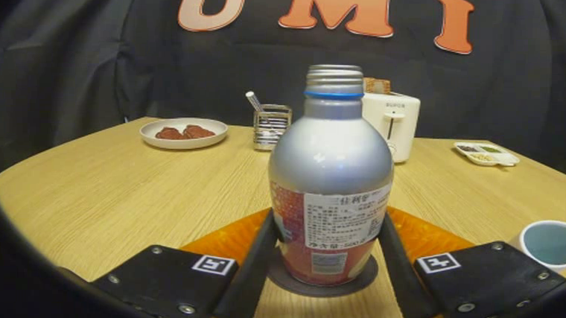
Which way across the photo must the bottle be dragged so that it reaches the white plate at [503, 156]? Answer right or left.
right
To end up at the white plate at [503, 156], does the bottle have to move farther from the camera or closer to it?
farther
Is the bottle narrower than 24 millimetres or not? (Y/N)
N
